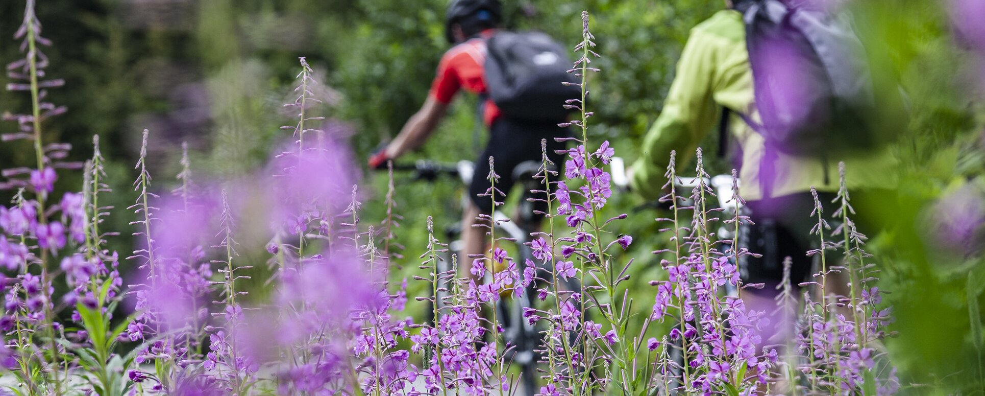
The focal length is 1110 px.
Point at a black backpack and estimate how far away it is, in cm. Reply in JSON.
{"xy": [529, 76], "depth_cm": 465.8}
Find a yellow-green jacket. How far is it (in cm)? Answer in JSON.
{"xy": [733, 91], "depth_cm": 346.7}
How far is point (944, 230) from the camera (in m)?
1.88
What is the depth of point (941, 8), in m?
1.86
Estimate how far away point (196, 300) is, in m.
2.91
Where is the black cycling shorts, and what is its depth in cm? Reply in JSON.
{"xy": [781, 238], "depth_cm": 351.2}
